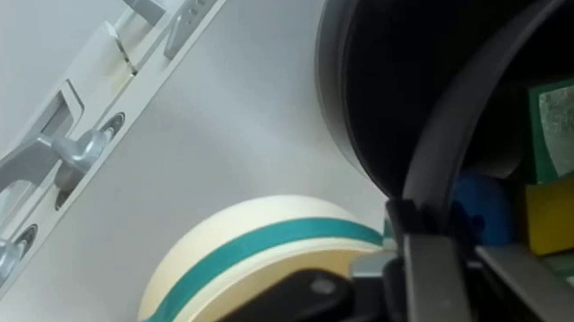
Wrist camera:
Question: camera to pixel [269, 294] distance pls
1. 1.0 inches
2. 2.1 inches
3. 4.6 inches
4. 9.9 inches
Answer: 3

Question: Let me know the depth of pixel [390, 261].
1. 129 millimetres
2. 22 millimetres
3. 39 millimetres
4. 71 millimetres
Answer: 1

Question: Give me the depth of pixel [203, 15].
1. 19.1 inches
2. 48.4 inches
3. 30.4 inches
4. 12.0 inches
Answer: 4

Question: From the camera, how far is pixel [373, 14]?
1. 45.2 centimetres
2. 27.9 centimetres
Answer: 2

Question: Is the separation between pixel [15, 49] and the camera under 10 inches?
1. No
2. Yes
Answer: 1

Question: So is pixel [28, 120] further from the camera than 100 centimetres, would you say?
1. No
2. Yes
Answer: 1

